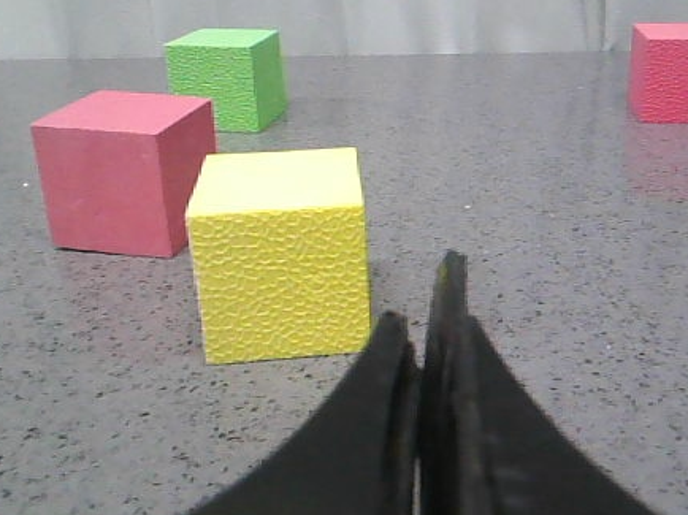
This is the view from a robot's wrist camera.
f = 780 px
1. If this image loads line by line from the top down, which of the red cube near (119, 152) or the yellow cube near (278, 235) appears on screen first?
The red cube
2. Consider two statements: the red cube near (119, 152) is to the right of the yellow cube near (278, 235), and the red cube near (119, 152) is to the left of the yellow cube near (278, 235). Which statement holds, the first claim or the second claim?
The second claim
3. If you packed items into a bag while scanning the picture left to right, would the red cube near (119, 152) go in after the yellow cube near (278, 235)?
No
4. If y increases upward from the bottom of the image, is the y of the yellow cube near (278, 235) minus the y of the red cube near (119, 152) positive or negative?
Negative
